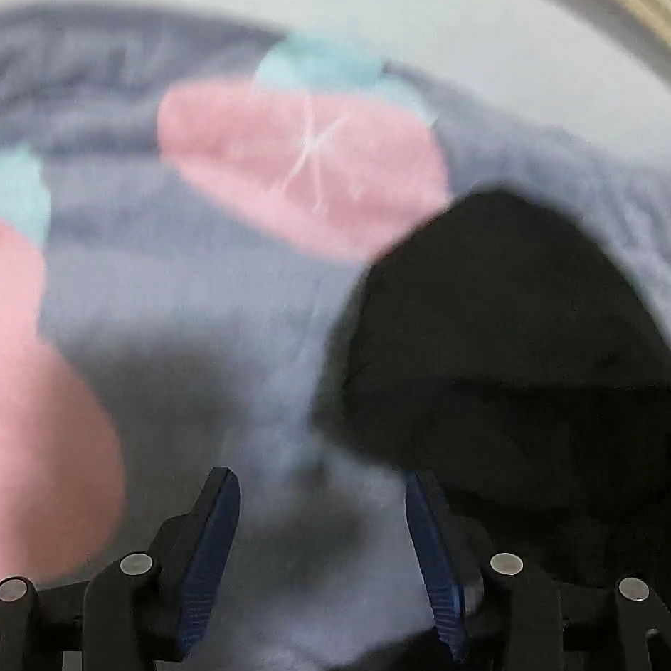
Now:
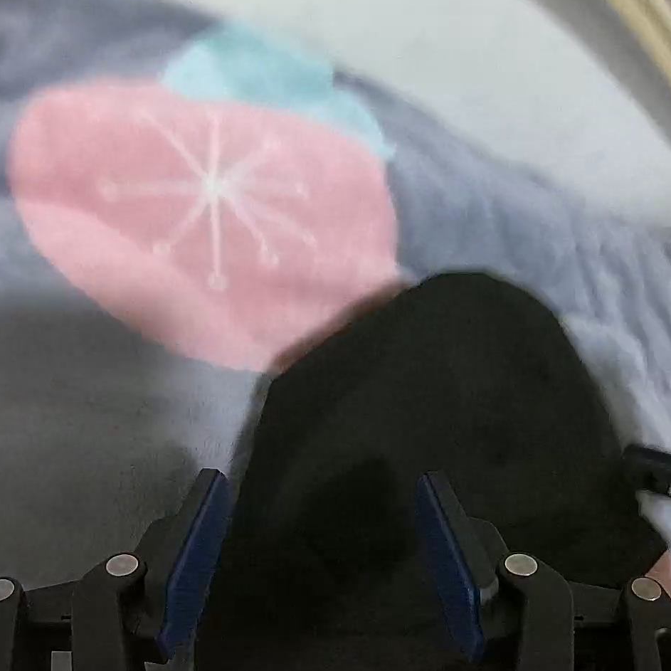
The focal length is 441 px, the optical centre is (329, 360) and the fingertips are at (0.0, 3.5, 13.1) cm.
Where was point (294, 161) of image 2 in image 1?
[365, 127]
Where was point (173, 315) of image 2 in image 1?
[292, 230]
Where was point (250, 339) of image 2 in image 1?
[350, 245]
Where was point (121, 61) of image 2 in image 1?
[222, 67]
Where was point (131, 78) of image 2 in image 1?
[233, 78]
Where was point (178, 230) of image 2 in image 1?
[289, 175]
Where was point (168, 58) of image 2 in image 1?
[258, 63]
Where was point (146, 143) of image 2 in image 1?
[260, 119]
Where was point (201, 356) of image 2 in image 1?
[315, 257]
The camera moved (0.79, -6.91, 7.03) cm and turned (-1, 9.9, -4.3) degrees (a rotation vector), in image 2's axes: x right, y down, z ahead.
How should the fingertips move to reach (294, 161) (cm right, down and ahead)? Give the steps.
Match in image 1: (365, 127)
Lens distortion: too large to triangulate
Depth ≈ 22.5 cm
Right of the camera ≈ -1.9 cm
Down from the camera ≈ -11.0 cm
Offset = (right, down, depth) - fingertips = (-1.9, -11.0, 22.5) - (0.0, 3.5, 13.1) = (-1.9, -14.5, 9.4) cm
Would the fingertips close on that exact spot? no
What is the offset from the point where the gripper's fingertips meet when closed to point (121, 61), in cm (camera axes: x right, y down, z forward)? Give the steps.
Match in image 1: (222, 67)
Lens distortion: too large to triangulate
Depth ≈ 20.2 cm
Right of the camera ≈ -12.8 cm
Down from the camera ≈ -18.4 cm
Offset = (right, down, depth) - fingertips = (-12.8, -18.4, 20.2) - (0.0, 3.5, 13.1) = (-12.8, -21.9, 7.1) cm
Would the fingertips close on that exact spot? no
